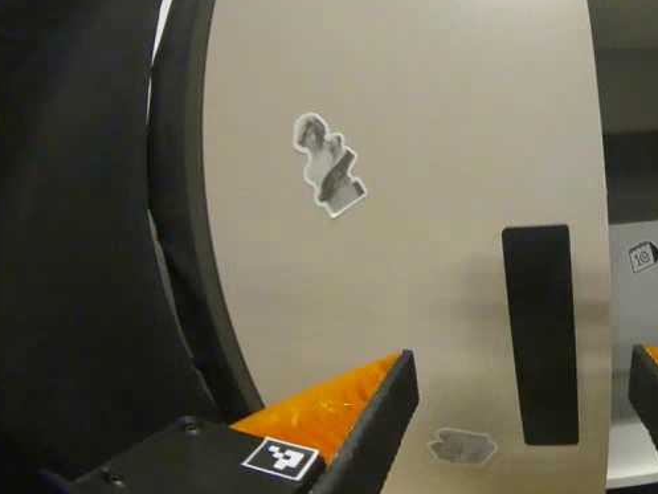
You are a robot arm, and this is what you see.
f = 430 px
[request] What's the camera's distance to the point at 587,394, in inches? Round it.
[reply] The distance between the lens and the point at 587,394 is 9 in.
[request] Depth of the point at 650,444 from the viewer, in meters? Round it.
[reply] Relative to the camera, the point at 650,444 sits at a depth of 0.28 m.
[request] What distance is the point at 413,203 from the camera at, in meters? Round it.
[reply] From where the picture was taken, the point at 413,203 is about 0.23 m away.
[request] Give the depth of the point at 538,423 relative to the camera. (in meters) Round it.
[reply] The depth of the point at 538,423 is 0.23 m.
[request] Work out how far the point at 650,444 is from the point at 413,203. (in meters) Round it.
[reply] The vector from the point at 650,444 to the point at 413,203 has a length of 0.35 m.
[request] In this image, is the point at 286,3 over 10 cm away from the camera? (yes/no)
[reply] yes
